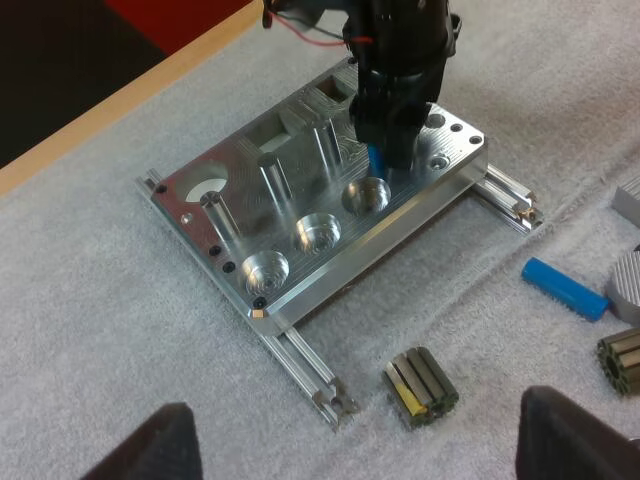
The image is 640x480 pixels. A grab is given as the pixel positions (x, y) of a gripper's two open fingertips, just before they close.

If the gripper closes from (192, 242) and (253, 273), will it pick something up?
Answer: No

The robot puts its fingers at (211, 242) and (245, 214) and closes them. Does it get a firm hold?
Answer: Yes

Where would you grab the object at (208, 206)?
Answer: [[205, 239], [240, 207]]

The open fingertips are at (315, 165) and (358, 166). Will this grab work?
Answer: No

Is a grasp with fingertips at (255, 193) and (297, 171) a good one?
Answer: Yes

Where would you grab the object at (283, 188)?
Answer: [[256, 195], [299, 176]]

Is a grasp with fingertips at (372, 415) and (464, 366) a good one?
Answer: Yes

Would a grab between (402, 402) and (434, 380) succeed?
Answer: No

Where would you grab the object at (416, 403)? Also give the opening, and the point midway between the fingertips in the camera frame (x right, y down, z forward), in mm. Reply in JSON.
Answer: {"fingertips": [[382, 413], [454, 369]], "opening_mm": 60, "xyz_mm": [61, 98, 428]}

